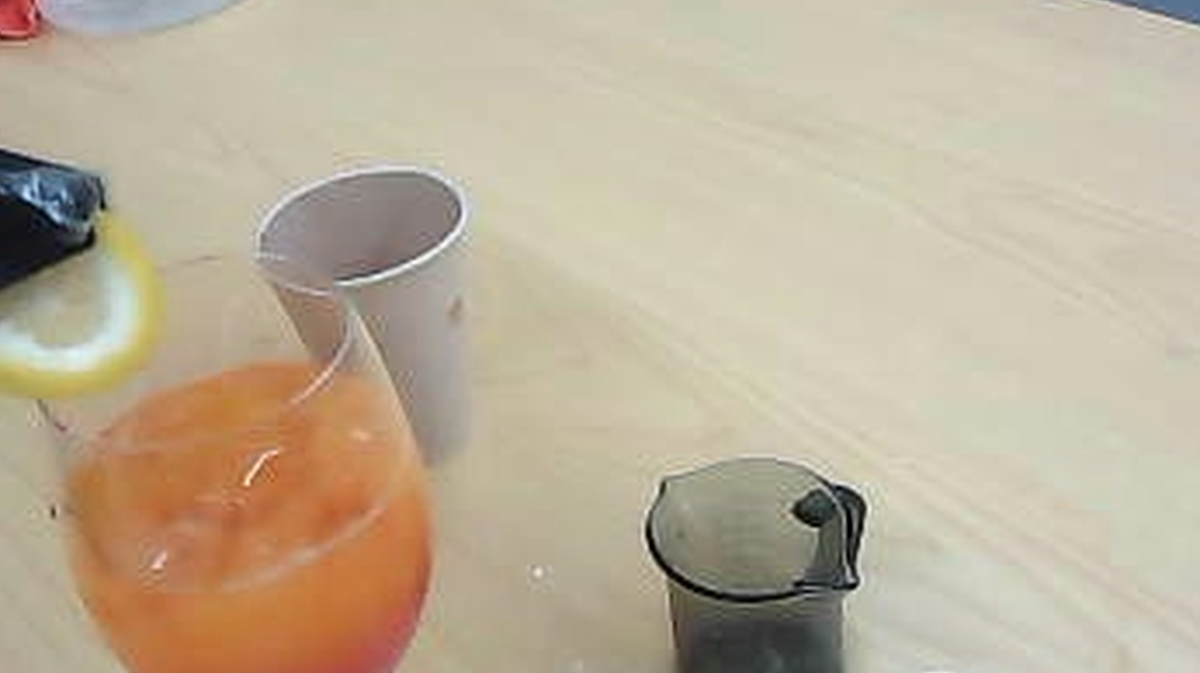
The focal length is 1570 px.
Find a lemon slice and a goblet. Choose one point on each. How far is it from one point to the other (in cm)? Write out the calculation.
Lemon slice: at (67, 320), depth ≈ 32.5 cm
Goblet: at (247, 518), depth ≈ 31.4 cm
Gap across the image ≈ 5.5 cm
Depth gap = 32.5 - 31.4 = 1.1 cm
Distance = √(gap across the image² + depth gap²) = √(5.5² + 1.1²) = 5.6 cm
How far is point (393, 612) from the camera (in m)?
0.327
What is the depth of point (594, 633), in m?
0.506
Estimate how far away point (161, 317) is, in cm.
33.5
